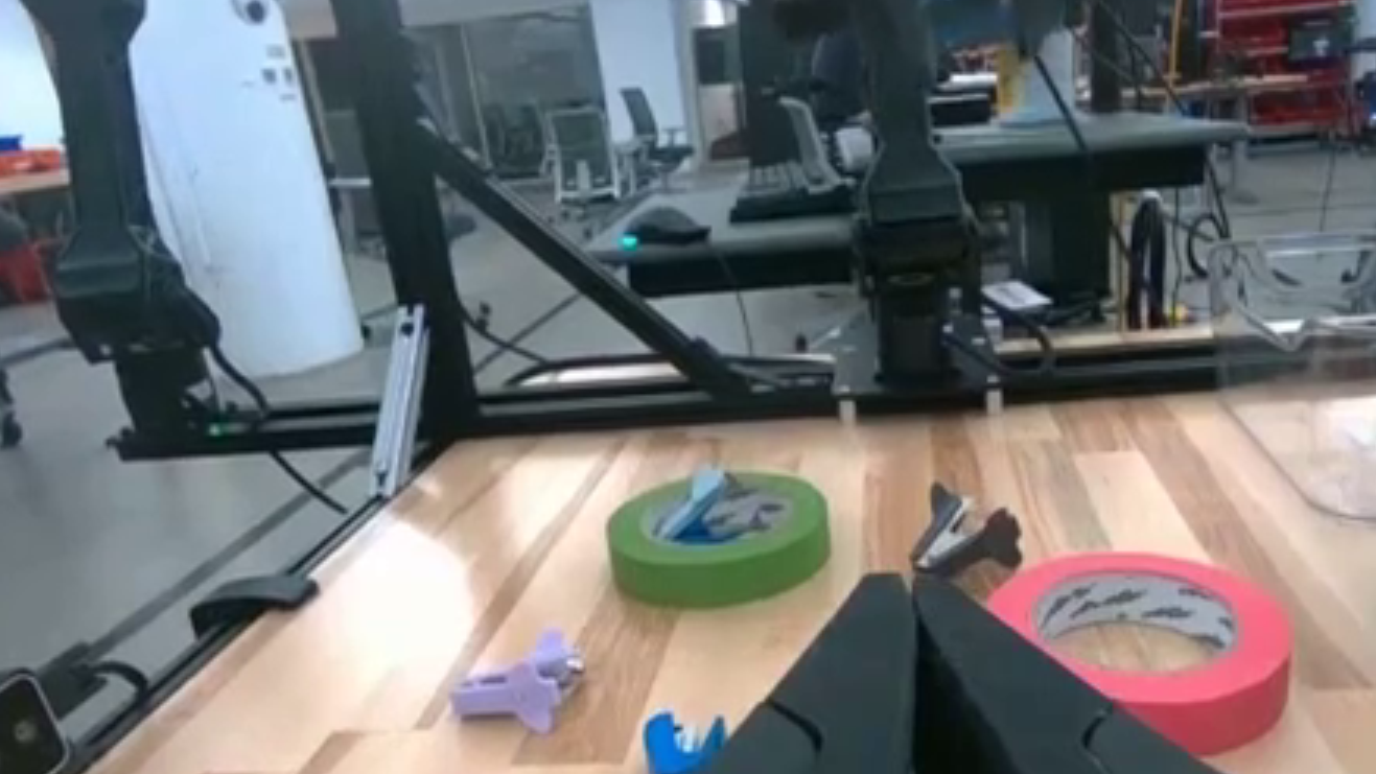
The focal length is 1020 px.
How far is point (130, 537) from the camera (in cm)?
272.2
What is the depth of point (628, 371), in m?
0.842
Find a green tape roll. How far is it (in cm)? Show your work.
Pixel: (669, 575)
Edge pixels: (612, 554), (829, 528)
Size in the image = √((829 - 612)² + (554 - 528)²) = 219 px
Physical size ≈ 11.3 cm
Depth = focal length × physical size / size in the image = 1020 × 11.3 / 219 = 52.6 cm
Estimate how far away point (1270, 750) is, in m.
0.366
